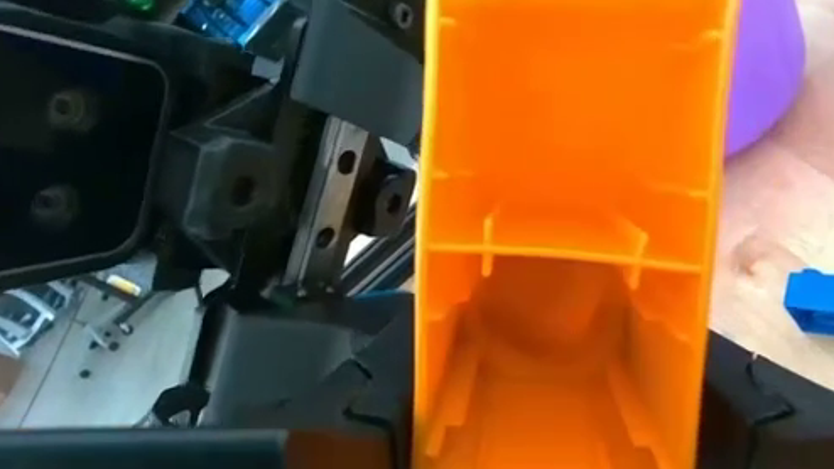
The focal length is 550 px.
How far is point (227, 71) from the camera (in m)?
0.120
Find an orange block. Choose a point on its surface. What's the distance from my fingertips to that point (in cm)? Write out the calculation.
Where the fingertips would meet: at (527, 307), depth ≈ 11.0 cm
Orange block: at (610, 331), depth ≈ 9.8 cm
Forward = object depth − fingertip depth = 9.8 − 11.0 = -1.2 cm
Right of the fingertips ≈ 1.4 cm
Down from the fingertips ≈ 0.2 cm
Straight-line distance = √(forward² + right² + down²) = √((-1.2)² + 1.4² + 0.2²) = 1.9 cm
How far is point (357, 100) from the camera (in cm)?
11.1
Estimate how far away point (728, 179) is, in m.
0.374
